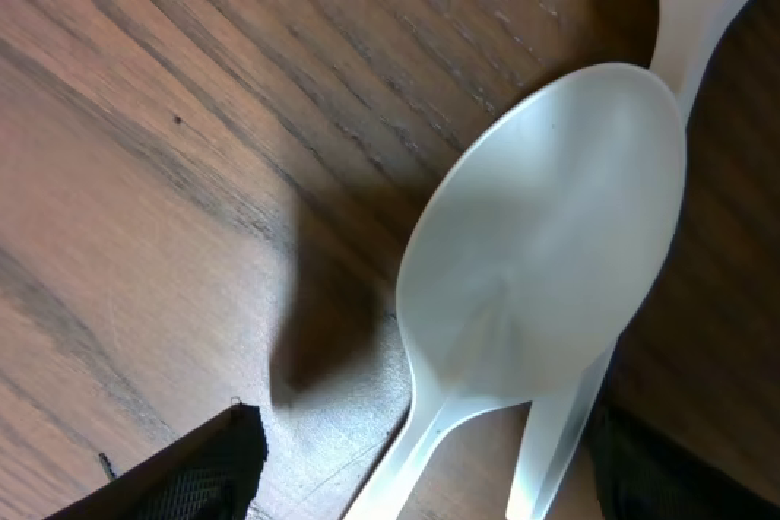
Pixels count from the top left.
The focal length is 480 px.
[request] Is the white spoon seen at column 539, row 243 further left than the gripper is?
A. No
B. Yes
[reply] A
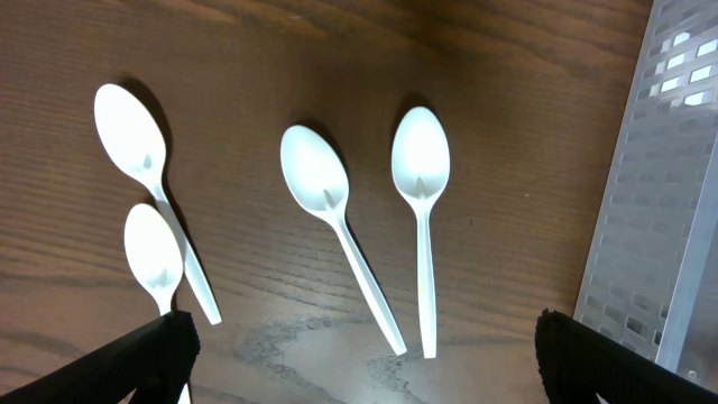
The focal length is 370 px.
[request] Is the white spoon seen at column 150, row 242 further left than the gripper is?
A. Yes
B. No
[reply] A
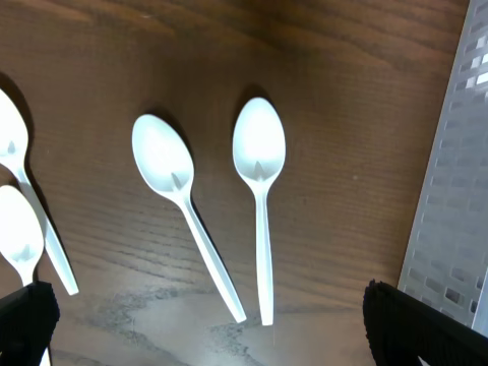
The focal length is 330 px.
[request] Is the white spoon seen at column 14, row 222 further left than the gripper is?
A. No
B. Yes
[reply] B
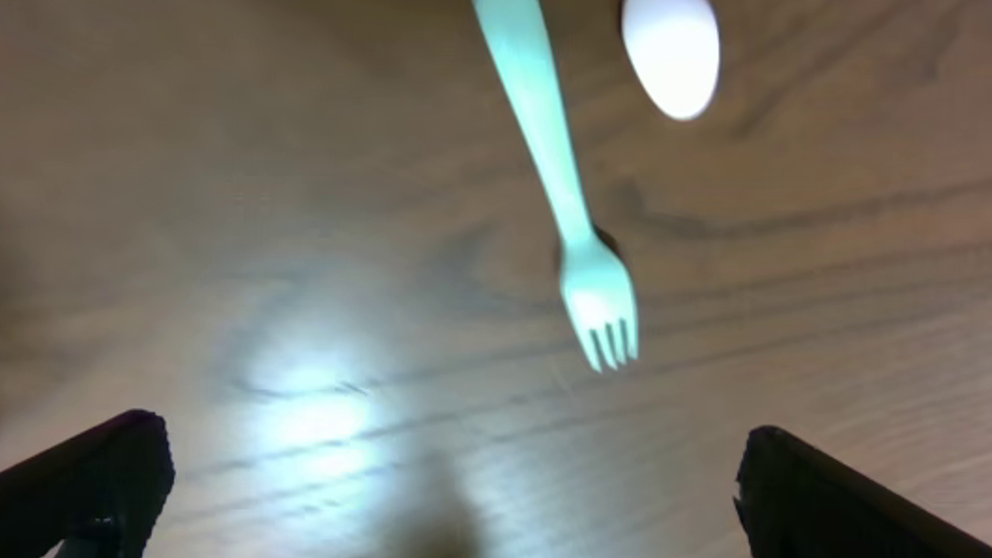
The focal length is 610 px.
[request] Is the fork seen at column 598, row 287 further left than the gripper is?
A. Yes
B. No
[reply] B
